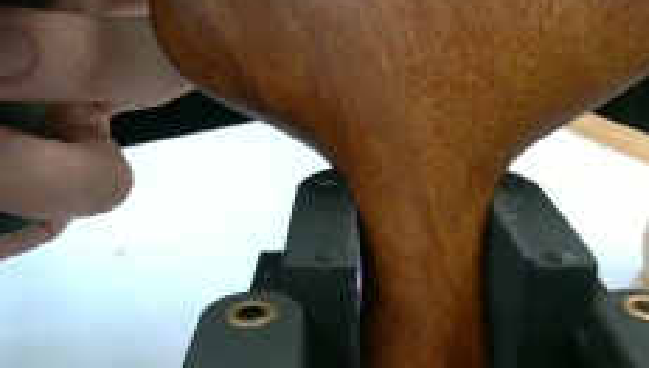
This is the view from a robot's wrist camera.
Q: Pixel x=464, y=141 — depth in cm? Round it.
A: The depth is 9 cm.
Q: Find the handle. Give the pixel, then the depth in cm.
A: x=422, y=360, 9 cm
